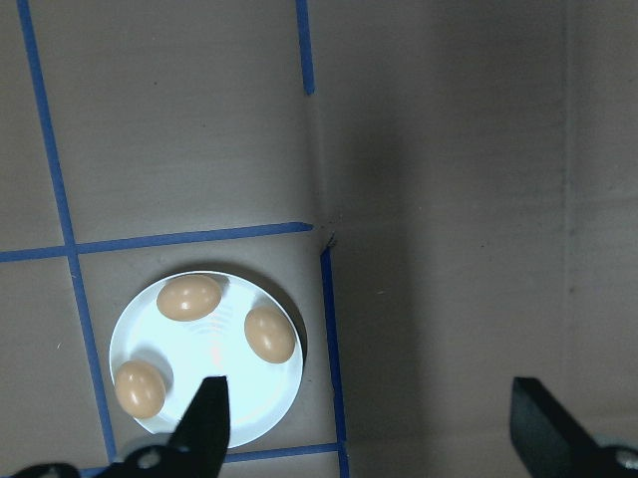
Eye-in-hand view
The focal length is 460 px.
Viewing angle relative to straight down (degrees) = 11
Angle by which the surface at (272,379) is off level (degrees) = 8
